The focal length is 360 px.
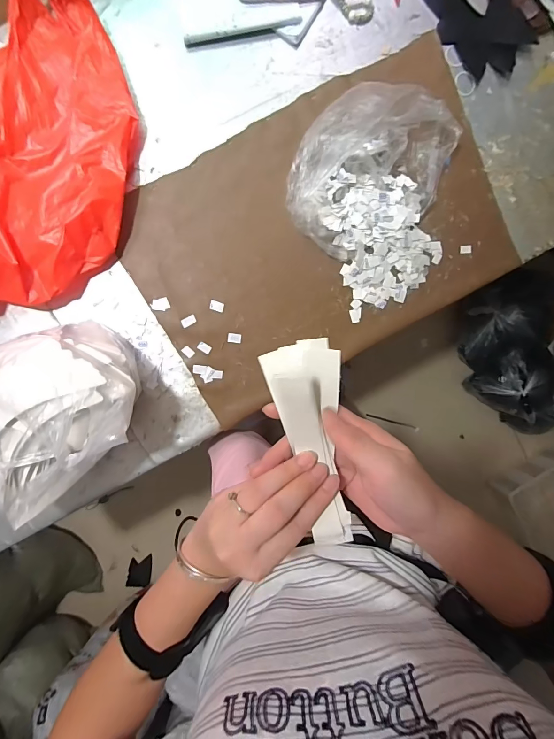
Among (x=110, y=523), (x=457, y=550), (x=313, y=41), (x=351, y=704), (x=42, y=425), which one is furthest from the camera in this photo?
(x=110, y=523)

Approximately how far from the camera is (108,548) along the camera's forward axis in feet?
4.55

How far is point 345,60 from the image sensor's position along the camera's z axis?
2.189ft

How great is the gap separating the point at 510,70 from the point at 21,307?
1.02 metres

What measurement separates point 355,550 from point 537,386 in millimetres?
1273

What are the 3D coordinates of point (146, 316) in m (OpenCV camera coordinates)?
(-0.240, -0.098, 0.655)

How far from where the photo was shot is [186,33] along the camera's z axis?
621 millimetres

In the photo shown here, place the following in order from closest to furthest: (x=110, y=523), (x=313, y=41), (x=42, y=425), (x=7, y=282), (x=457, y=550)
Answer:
(x=457, y=550) → (x=42, y=425) → (x=7, y=282) → (x=313, y=41) → (x=110, y=523)

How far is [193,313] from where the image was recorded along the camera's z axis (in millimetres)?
661

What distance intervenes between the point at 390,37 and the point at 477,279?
1.582 ft

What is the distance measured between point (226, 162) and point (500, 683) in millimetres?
756

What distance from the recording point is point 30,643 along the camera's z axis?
122.5cm

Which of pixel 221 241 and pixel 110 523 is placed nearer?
pixel 221 241

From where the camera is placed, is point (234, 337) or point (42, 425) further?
point (234, 337)

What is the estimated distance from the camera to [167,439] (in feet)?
2.22

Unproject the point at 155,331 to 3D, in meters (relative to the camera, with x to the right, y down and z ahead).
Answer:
(-0.225, -0.070, 0.659)

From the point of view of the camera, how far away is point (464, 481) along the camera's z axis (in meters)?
1.66

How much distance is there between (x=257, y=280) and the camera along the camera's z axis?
68.1 centimetres

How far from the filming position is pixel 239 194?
2.155 ft

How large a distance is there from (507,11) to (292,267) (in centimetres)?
63.5

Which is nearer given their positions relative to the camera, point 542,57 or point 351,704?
point 351,704

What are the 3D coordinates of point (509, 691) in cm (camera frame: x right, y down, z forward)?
(14.8, 20.5, 22.7)

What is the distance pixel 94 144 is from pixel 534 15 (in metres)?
0.84
